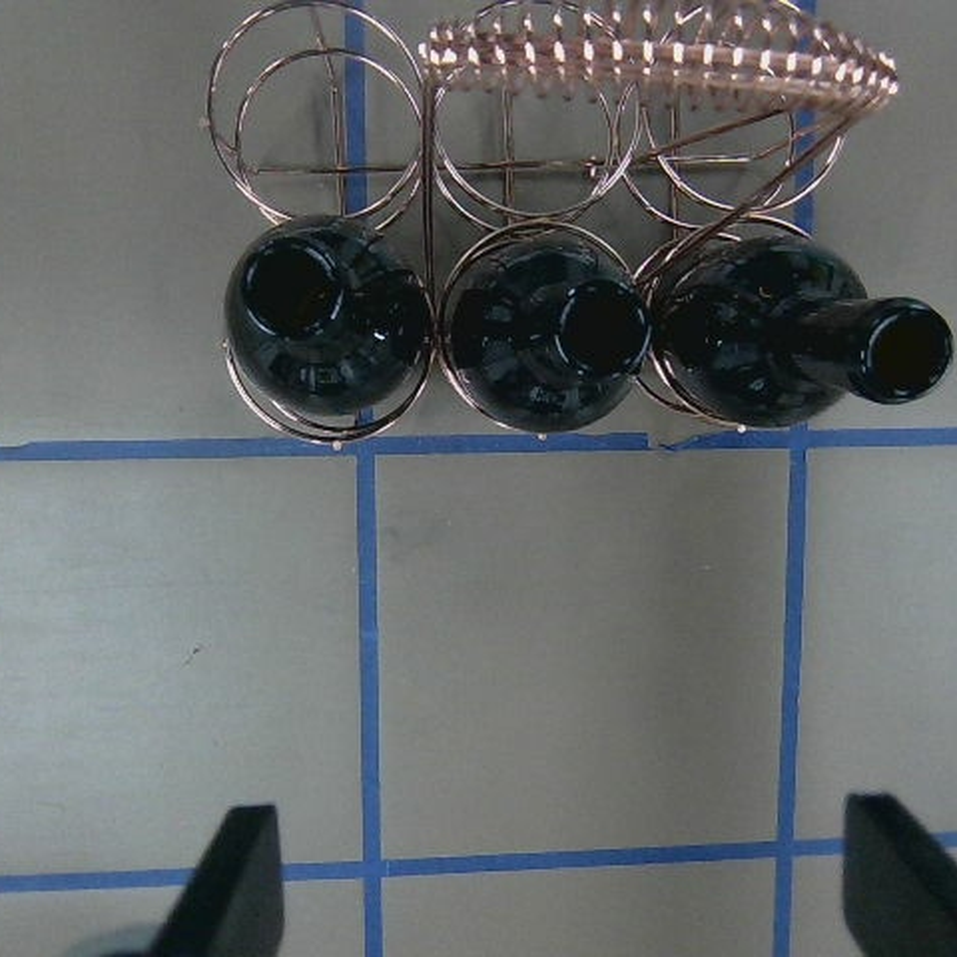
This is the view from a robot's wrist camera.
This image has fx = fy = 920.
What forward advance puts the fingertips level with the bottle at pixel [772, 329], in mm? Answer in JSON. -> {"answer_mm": 171}
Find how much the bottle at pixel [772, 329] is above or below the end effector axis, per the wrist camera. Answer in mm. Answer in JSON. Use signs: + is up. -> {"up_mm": 95}
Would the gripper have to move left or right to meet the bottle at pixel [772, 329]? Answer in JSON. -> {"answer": "right"}
